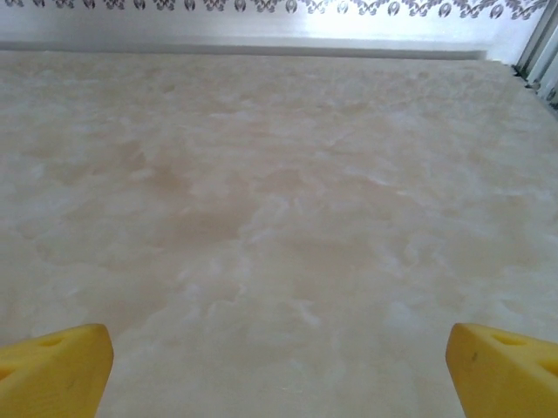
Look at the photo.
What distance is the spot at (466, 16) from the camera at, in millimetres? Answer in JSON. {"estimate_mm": 398}
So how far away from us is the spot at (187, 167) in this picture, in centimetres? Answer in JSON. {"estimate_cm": 26.2}
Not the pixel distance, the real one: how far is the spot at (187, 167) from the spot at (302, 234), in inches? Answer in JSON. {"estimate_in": 4.2}
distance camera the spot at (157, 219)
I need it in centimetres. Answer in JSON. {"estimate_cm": 22.6}
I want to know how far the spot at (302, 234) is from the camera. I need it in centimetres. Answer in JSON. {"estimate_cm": 21.9}
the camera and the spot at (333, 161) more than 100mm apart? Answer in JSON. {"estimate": true}
